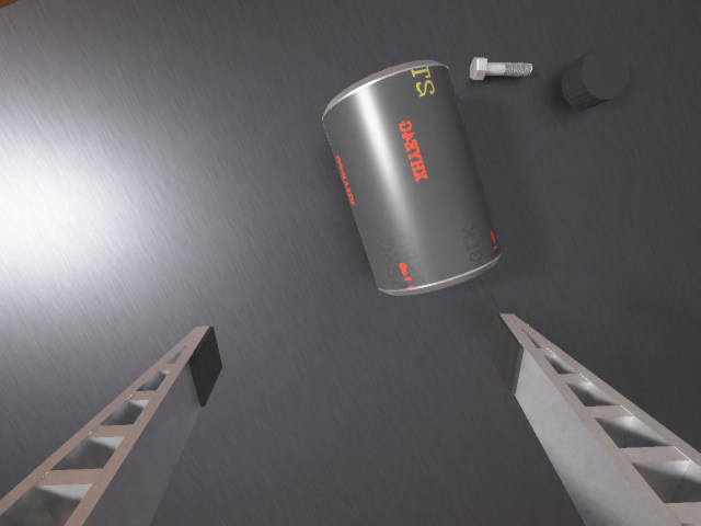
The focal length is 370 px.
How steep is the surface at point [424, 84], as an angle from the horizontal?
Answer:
16 deg.
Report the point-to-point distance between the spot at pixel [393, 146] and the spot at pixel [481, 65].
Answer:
11 cm.
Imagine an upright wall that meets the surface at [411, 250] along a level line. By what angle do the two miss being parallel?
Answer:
58 deg.
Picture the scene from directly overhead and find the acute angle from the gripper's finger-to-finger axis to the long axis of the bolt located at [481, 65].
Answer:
1 deg.
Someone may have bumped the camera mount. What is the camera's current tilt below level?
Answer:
82 deg.
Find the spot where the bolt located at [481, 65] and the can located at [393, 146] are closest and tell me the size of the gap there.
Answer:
4 cm.
